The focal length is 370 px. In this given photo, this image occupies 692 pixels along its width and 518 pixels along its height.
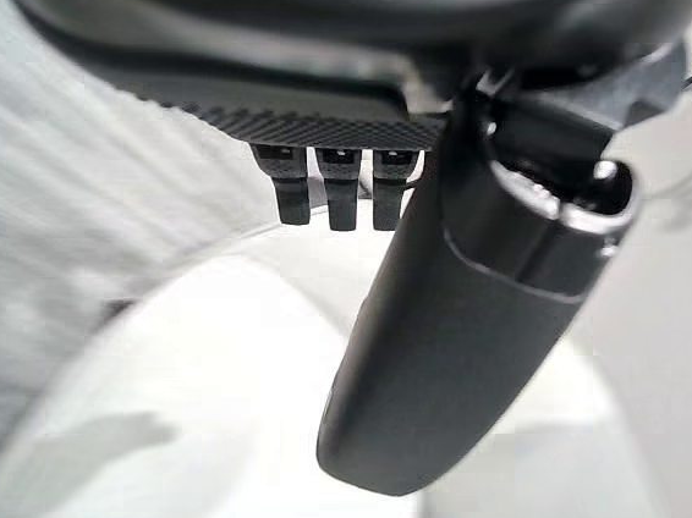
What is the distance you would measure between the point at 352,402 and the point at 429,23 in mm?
77

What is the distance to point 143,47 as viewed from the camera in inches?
2.14

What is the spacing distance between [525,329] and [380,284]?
2.9 centimetres

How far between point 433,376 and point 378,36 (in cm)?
6.1

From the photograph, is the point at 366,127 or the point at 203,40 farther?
the point at 366,127

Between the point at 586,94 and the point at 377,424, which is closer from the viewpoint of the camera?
the point at 586,94

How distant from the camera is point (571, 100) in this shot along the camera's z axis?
0.050m

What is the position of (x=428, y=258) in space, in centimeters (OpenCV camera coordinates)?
(1.5, 0.0, 6.5)

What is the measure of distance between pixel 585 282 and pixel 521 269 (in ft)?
0.039

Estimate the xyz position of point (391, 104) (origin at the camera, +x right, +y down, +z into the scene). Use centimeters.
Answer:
(0.7, -2.5, 6.0)

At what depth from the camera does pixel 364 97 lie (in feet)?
0.195

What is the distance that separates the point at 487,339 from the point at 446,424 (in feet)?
0.089

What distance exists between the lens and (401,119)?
64 millimetres

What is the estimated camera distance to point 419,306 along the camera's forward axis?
6.9 cm

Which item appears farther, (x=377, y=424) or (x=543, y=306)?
(x=377, y=424)

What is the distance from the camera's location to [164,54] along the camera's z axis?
0.055 m

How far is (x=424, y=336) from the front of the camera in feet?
0.233

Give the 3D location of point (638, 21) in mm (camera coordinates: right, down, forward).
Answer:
(37, -30, 45)

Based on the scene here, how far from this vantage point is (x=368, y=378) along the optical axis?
0.082 m

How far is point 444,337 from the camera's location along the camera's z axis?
2.75 inches
